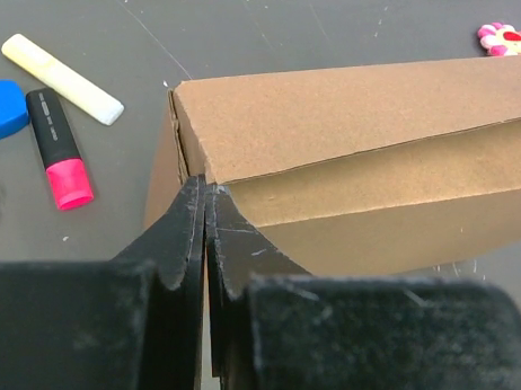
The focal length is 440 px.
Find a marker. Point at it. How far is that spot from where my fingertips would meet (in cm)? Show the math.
Where the fingertips would meet: pixel (205, 188), depth ≈ 14.9 cm
Marker: pixel (65, 170), depth ≈ 32.2 cm
Ahead = object depth - fingertip depth = 32.2 - 14.9 = 17.3 cm
Right of the fingertips ≈ -10.1 cm
Down from the fingertips ≈ 1.0 cm
Total distance = sqrt(ahead^2 + right^2 + down^2) = sqrt(17.3^2 + (-10.1)^2 + 1.0^2) = 20.1 cm
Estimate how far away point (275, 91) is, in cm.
16.6
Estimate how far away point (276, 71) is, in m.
0.430
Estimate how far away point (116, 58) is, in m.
0.404
